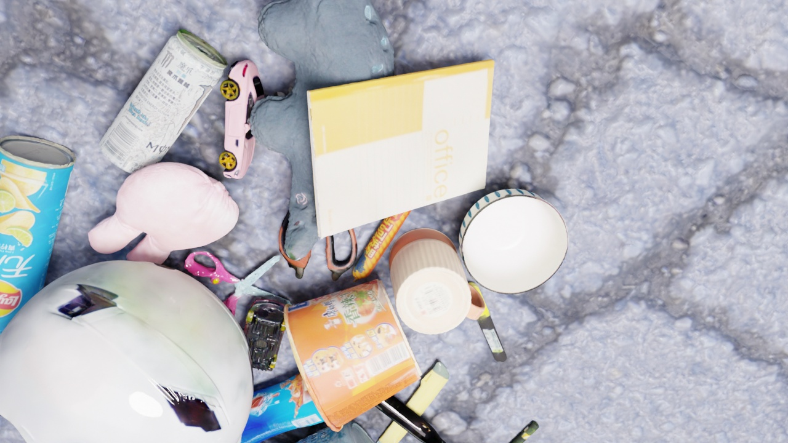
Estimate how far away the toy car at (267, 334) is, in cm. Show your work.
Opposite edges: (266, 298), (265, 370)
True span ~ 8.7 cm
Apparent span = sqrt((266 - 265)**2 + (370 - 298)**2) = 72 px
Focal length ~ 560 px
Distance from the camera = focal length * true span / apparent span = 560 * 8.7 / 72 = 67.7 cm
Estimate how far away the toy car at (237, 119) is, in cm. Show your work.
Opposite edges: (242, 60), (241, 178)
True span ~ 12.2 cm
Apparent span = sqrt((242 - 241)**2 + (178 - 60)**2) = 118 px
Distance from the camera = focal length * true span / apparent span = 560 * 12.2 / 118 = 57.9 cm
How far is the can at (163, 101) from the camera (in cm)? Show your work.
Opposite edges: (206, 41), (118, 167)
True span ~ 15.4 cm
Apparent span = sqrt((206 - 118)**2 + (167 - 41)**2) = 154 px
Distance from the camera = focal length * true span / apparent span = 560 * 15.4 / 154 = 56.0 cm
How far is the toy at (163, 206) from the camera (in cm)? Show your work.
Opposite edges: (90, 245), (225, 188)
True span ~ 15.6 cm
Apparent span = sqrt((225 - 90)**2 + (245 - 188)**2) = 147 px
Distance from the camera = focal length * true span / apparent span = 560 * 15.6 / 147 = 59.4 cm
